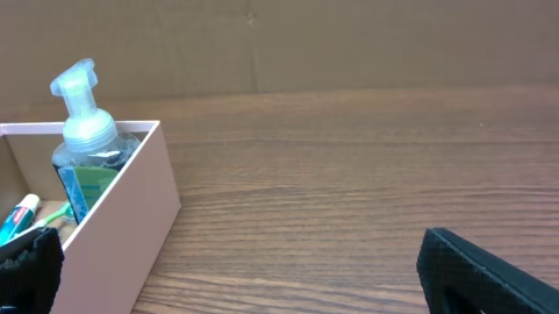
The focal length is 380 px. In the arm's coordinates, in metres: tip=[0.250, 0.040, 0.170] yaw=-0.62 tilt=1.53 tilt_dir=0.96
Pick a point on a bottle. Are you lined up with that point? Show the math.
Bottle: pixel (94, 150)
Where the gripper would land if lowered straight down: below the image
Offset right in the image ≈ -0.129 m
Offset up in the image ≈ 0.194 m
Image right, in the arm's axes = (cos(yaw), sin(yaw)) = (cos(-0.62), sin(-0.62)) = (0.814, -0.581)
Image up, in the arm's axes = (-sin(yaw), cos(yaw)) = (0.581, 0.814)
Move = offset right · image right + offset up · image up = -0.129 · (0.814, -0.581) + 0.194 · (0.581, 0.814) = (0.008, 0.233) m
Target = tip + move = (0.250, 0.040) + (0.008, 0.233) = (0.258, 0.273) m
Distance to move = √(0.008² + 0.233²) = 0.233 m
Lined up (within 0.02 m)? 0.233 ≥ 0.02, so no
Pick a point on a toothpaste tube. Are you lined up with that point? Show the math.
Toothpaste tube: pixel (20, 219)
Where the gripper would land if lowered straight down: below the image
Offset right in the image ≈ -0.245 m
Offset up in the image ≈ 0.222 m
Image right, in the arm's axes = (cos(yaw), sin(yaw)) = (cos(-0.62), sin(-0.62)) = (0.814, -0.581)
Image up, in the arm's axes = (-sin(yaw), cos(yaw)) = (0.581, 0.814)
Move = offset right · image right + offset up · image up = -0.245 · (0.814, -0.581) + 0.222 · (0.581, 0.814) = (-0.070, 0.323) m
Target = tip + move = (0.250, 0.040) + (-0.070, 0.323) = (0.180, 0.363) m
Distance to move = √((-0.070)² + 0.323²) = 0.330 m
Lined up (within 0.02 m)? 0.330 ≥ 0.02, so no
